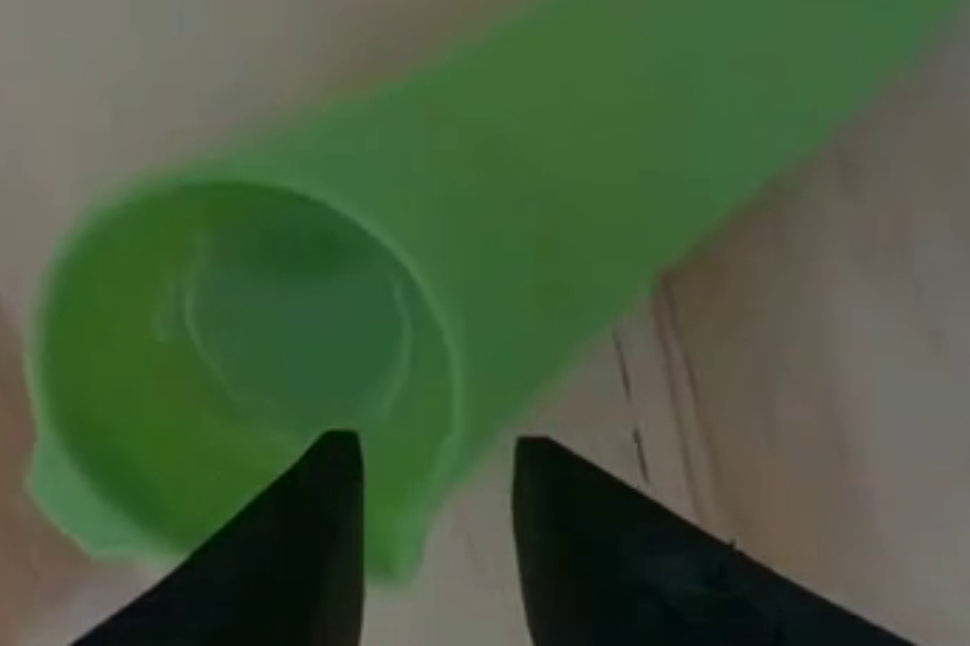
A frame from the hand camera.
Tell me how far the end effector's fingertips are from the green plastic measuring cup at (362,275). About 0.040 meters
